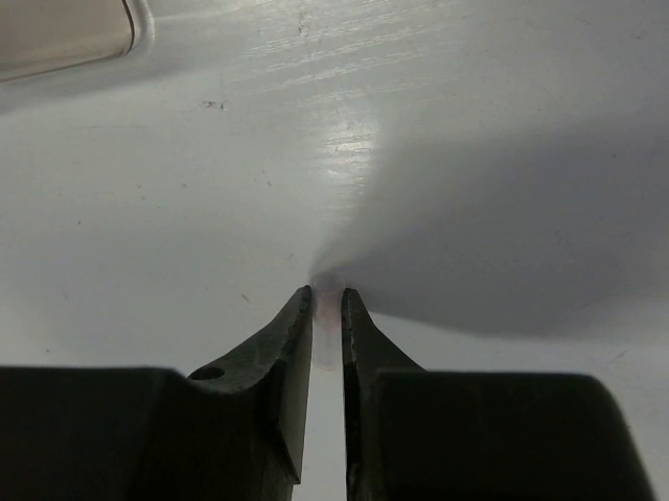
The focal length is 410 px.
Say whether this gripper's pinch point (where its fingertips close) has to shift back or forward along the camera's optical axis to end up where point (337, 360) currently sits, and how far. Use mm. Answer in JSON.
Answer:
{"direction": "forward", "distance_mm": 22}

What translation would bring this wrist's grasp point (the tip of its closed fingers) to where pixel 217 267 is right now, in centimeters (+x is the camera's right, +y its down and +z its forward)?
(-4.4, -1.1, 1.4)

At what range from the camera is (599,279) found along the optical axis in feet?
0.387

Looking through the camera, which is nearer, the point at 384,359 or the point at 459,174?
the point at 384,359

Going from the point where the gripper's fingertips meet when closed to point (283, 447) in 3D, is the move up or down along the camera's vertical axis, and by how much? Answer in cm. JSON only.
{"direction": "down", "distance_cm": 2.1}

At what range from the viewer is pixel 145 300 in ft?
0.621

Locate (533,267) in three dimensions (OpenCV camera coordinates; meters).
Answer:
(0.057, 0.006, 0.122)

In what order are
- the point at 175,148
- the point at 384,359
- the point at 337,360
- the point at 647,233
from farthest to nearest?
the point at 337,360, the point at 175,148, the point at 647,233, the point at 384,359

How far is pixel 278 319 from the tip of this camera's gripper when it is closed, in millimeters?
40

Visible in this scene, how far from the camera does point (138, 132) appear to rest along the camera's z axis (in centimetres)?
13.9

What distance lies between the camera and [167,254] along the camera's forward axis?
0.168 metres

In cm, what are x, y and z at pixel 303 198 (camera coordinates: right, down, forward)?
(-1.3, -1.6, 13.4)

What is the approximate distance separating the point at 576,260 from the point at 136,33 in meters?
0.145

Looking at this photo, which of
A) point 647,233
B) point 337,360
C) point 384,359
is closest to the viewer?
point 384,359

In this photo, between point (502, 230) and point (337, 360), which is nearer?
point (502, 230)

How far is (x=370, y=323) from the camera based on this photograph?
0.109m

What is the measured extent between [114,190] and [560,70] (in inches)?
6.04

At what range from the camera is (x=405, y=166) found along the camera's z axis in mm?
118

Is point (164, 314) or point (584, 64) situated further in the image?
point (164, 314)

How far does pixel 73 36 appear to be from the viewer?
0.126 m

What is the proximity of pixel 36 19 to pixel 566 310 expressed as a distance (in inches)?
7.41

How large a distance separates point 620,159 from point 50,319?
10.63 inches

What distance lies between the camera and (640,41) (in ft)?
0.285

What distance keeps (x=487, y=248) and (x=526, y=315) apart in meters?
0.028

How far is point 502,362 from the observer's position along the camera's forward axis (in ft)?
0.477

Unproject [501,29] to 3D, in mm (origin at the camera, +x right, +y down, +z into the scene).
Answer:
(36, -50, 93)

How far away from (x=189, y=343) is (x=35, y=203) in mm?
91
